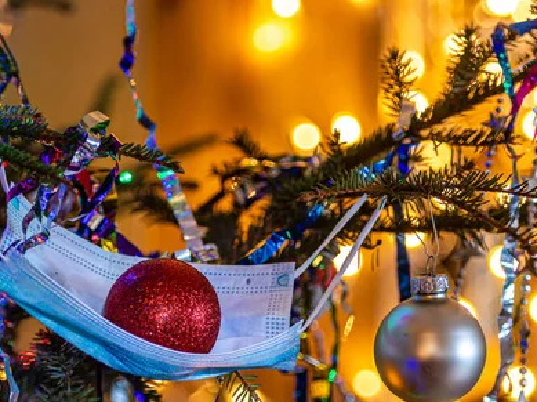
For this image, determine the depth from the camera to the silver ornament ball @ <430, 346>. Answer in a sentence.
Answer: I'd estimate 59.9 centimetres.
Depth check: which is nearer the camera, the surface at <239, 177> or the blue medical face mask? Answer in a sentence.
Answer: That's the blue medical face mask.
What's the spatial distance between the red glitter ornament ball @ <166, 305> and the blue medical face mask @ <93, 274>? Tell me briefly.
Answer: roughly 5.8 centimetres
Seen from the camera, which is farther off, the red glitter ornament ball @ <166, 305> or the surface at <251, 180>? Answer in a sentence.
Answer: The farther one is the surface at <251, 180>.
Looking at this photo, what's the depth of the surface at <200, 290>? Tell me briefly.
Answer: Maybe 62.1 centimetres.
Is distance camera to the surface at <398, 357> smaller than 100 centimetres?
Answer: Yep.
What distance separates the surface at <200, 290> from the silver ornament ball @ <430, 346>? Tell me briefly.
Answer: Around 12.5 centimetres, point to point.
